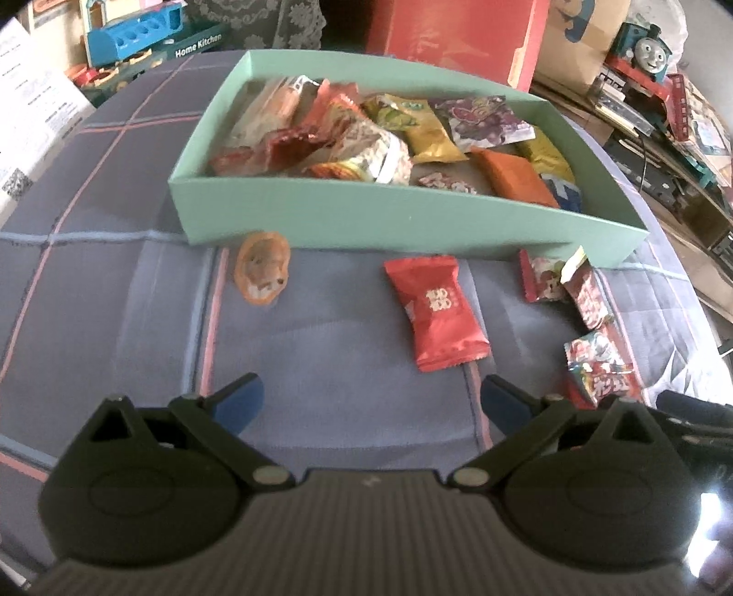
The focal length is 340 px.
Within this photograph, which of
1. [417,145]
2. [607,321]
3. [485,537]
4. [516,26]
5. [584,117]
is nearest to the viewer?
[485,537]

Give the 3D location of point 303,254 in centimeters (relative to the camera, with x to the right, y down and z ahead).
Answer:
(-4.3, -2.5, 21.5)

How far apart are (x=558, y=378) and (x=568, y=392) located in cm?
1.3

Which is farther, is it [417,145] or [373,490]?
[417,145]

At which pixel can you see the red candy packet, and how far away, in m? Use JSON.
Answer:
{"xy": [435, 317], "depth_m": 0.189}

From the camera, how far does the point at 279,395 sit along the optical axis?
0.542 ft

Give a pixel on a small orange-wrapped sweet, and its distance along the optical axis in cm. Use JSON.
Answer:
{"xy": [262, 273], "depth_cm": 18.8}

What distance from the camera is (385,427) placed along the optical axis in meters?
0.166

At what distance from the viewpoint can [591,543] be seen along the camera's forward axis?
0.115 ft

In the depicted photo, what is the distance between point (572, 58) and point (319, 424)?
89.0 centimetres

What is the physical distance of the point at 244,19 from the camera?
689 millimetres

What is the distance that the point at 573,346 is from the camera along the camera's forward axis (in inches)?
7.86

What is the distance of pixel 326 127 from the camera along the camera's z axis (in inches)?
8.58

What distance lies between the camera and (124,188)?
221 mm

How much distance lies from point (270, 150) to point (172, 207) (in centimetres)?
8.8

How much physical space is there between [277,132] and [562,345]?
25.4cm

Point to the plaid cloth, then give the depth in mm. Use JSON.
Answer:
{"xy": [138, 321], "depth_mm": 168}

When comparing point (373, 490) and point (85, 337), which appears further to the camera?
point (85, 337)

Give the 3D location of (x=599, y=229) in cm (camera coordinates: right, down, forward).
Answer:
(18.3, -5.1, 22.4)

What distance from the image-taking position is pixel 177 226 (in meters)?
0.209

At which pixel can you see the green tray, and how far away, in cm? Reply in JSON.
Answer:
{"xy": [367, 216], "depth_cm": 19.9}
